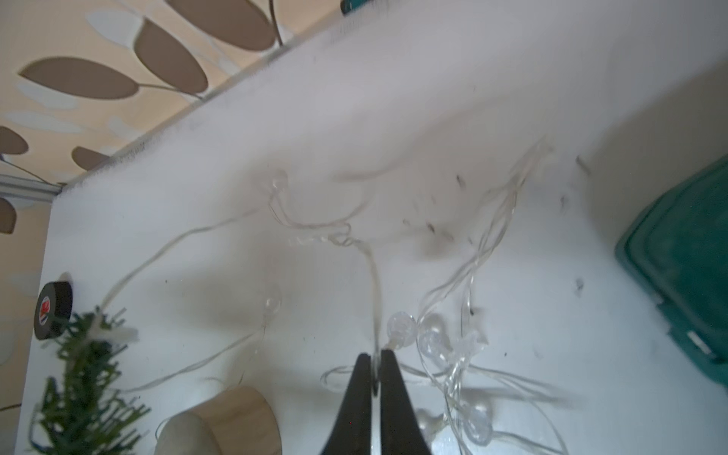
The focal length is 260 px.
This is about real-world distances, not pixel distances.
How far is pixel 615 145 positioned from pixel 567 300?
9.0cm

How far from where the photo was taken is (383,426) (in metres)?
0.067

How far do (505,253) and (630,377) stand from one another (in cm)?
8.3

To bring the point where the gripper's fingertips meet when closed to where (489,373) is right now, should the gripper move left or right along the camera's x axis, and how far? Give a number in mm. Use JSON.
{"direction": "right", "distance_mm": 75}

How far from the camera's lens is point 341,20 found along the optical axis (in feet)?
0.861

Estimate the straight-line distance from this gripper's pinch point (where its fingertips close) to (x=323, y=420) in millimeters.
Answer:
151

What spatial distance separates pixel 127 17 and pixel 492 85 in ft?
1.172

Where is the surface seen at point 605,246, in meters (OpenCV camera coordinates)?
(0.135, 0.013, 0.146)

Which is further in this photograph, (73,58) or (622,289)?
(73,58)

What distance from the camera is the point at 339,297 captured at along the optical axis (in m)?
0.215

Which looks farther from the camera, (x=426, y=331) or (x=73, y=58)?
(x=73, y=58)

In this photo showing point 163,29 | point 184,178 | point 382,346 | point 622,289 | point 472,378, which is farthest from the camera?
point 184,178

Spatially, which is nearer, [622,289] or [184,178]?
[622,289]

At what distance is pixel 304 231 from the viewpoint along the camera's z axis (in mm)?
241

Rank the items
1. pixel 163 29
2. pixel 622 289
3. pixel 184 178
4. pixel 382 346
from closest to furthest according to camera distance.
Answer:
pixel 622 289, pixel 382 346, pixel 163 29, pixel 184 178

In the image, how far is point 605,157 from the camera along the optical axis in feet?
0.500

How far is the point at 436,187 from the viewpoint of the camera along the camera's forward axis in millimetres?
194

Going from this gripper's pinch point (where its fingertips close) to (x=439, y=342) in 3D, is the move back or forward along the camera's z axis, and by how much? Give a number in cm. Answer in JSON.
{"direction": "forward", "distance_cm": 8.2}

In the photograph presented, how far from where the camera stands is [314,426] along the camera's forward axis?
0.207 meters

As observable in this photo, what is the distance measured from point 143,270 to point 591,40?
0.515 meters

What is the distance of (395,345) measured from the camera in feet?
0.622

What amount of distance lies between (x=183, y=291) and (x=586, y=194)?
39.3 centimetres

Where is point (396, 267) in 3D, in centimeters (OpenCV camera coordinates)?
(2.1, 3.2, 19.8)

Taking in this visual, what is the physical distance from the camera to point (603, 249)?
14.6 centimetres

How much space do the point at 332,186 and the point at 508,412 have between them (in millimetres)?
200

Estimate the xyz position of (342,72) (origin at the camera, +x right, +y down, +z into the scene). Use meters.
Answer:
(-0.027, -0.138, 0.251)

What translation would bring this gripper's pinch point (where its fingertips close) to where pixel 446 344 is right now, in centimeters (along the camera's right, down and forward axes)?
(5.2, 2.7, 8.0)
